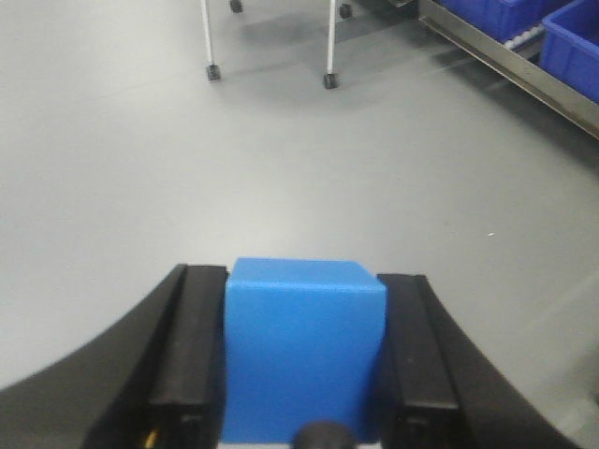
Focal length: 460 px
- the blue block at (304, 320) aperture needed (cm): 3.1
